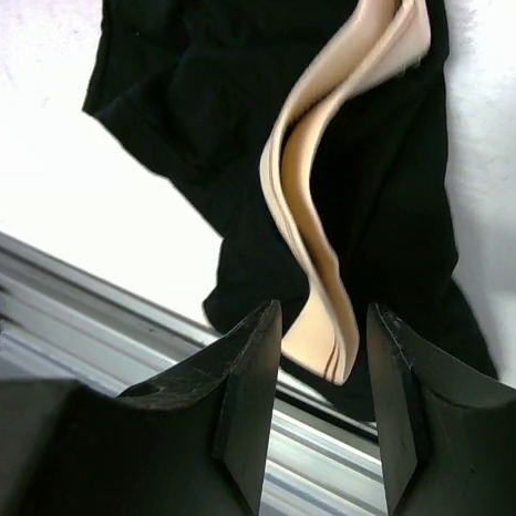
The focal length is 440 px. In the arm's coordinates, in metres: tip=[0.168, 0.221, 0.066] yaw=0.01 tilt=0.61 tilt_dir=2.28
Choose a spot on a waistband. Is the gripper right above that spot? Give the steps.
Waistband: pixel (324, 261)
Spot straight below the gripper: (333, 284)
Offset right in the picture ~ -0.003 m
Offset up in the picture ~ 0.009 m
Picture right, in the arm's axes = (cos(yaw), sin(yaw)) = (cos(0.01), sin(0.01)) = (1.000, 0.010)
Picture up, in the arm's axes = (-sin(yaw), cos(yaw)) = (-0.010, 1.000)
Move = offset right * picture right + offset up * picture up = -0.003 * (1.000, 0.010) + 0.009 * (-0.010, 1.000) = (-0.003, 0.009) m
New position = tip + move = (0.168, 0.221) + (-0.003, 0.009) = (0.165, 0.230) m
Distance to move = sqrt((-0.003)**2 + 0.009**2) = 0.009 m
Lined up (within 0.02 m)? 0.009 < 0.02, so yes
